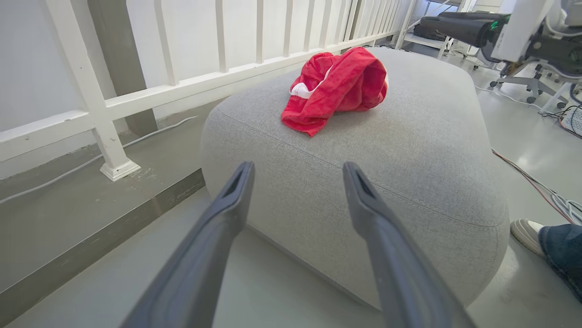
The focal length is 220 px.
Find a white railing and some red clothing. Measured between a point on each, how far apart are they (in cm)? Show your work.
White railing: at (380, 12), depth ~ 209.1 cm
Red clothing: at (340, 84), depth ~ 32.3 cm
Difference in the image plane ~ 150.5 cm
Depth difference = 209.1 - 32.3 = 176.8 cm
Total distance = sqrt(difference in the image plane**2 + depth difference**2) = sqrt(150.5**2 + 176.8**2) = 232.2 cm
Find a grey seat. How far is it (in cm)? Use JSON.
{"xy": [415, 141], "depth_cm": 35.1}
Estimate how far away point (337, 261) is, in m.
0.369
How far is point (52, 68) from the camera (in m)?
0.554
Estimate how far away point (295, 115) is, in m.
0.354
